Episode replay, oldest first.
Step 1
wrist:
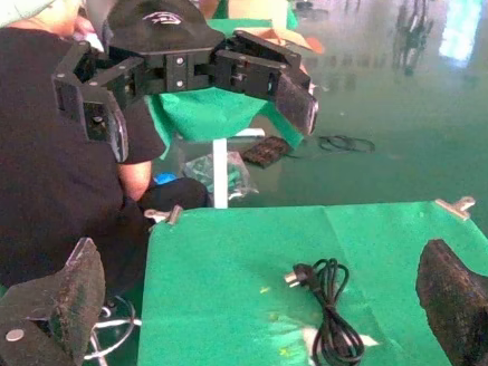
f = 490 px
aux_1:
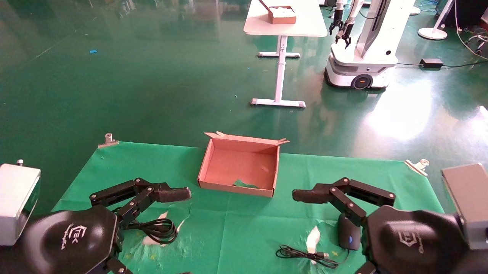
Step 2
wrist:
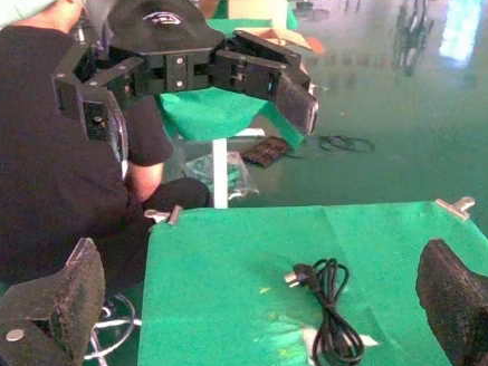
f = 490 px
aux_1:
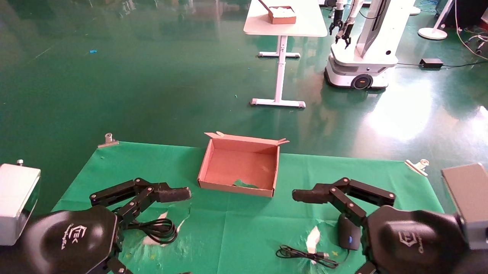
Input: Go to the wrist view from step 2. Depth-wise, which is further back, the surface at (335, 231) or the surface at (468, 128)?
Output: The surface at (468, 128).
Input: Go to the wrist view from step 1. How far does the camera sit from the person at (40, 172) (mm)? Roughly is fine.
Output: Roughly 783 millimeters.
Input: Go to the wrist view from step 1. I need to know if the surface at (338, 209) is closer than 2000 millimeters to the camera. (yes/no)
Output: Yes.
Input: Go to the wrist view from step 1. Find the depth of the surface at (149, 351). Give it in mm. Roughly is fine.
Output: Roughly 616 millimeters.
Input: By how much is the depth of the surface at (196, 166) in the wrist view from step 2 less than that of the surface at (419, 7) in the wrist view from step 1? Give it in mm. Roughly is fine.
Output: 2256 millimeters.
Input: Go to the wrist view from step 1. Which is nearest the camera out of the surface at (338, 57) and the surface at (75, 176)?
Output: The surface at (75, 176).
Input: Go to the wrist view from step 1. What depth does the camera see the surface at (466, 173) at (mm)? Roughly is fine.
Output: Roughly 1763 millimeters.
